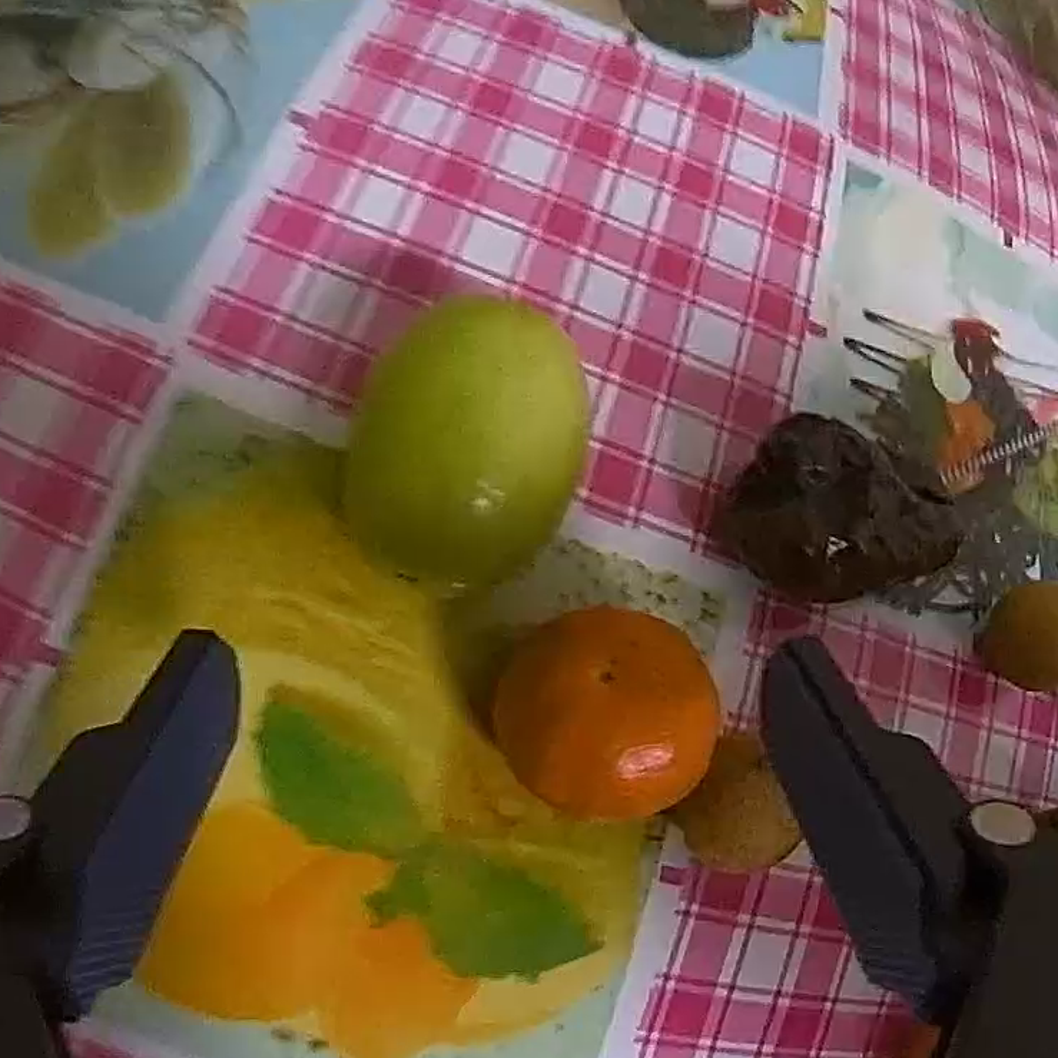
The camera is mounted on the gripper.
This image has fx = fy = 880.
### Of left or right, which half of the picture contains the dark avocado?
Right.

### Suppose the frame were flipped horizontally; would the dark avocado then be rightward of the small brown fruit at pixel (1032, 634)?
Yes.

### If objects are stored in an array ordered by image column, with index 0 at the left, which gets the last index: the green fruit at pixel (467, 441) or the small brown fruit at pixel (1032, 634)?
The small brown fruit.

